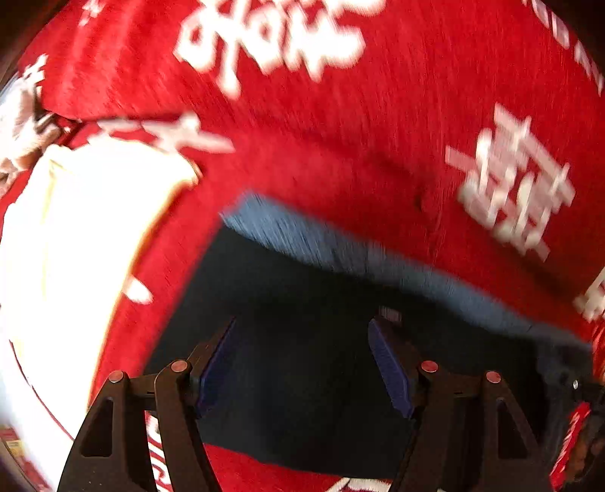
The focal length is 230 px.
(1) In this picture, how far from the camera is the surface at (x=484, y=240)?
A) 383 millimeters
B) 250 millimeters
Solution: B
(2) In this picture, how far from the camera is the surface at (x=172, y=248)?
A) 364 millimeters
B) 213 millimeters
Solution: B
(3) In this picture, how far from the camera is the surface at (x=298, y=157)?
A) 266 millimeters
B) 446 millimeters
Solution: A
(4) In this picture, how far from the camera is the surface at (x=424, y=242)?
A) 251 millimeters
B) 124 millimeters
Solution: A
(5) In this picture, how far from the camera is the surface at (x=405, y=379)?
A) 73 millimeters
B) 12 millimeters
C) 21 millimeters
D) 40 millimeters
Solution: A
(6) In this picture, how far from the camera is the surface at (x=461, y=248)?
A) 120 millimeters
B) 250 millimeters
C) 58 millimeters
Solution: B
